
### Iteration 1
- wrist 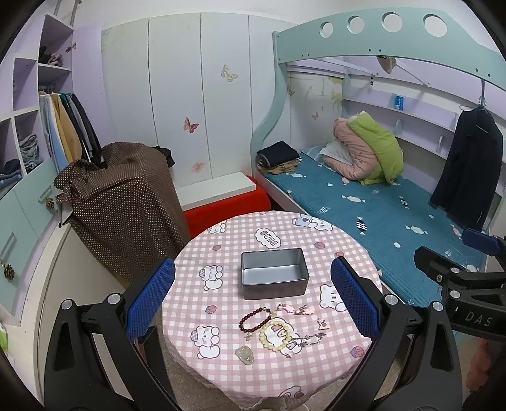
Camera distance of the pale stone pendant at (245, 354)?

around 0.294 m


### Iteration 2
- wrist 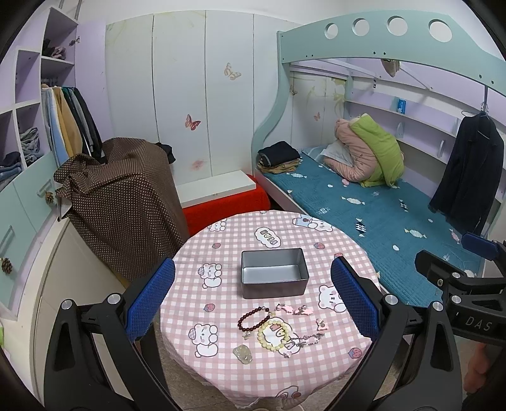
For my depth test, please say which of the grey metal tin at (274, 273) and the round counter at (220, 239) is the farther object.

the round counter

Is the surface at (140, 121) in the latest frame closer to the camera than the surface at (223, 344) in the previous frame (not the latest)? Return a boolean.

false

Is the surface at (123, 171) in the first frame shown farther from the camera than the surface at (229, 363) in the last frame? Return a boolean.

true

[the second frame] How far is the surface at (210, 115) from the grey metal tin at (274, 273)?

around 1.317 m

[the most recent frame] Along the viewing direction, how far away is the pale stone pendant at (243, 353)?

around 0.293 m

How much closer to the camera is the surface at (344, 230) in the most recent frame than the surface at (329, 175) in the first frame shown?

0.537 m

